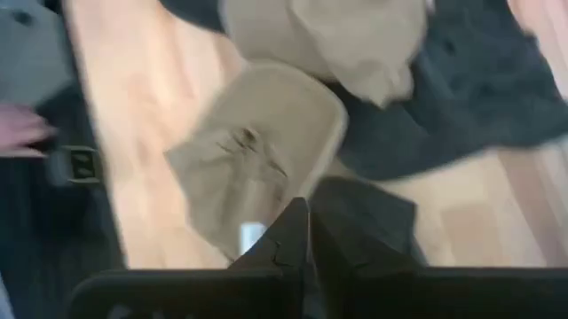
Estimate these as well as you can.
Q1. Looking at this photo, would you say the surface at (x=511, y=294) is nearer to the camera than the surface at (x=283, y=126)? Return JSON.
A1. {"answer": true}

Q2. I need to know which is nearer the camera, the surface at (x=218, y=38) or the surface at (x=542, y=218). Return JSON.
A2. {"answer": "surface at (x=542, y=218)"}

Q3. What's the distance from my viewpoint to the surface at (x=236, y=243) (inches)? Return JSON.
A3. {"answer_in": 12.3}

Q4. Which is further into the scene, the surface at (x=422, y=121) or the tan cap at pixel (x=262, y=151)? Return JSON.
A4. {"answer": "tan cap at pixel (x=262, y=151)"}

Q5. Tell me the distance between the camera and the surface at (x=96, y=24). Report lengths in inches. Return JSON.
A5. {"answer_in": 15.2}

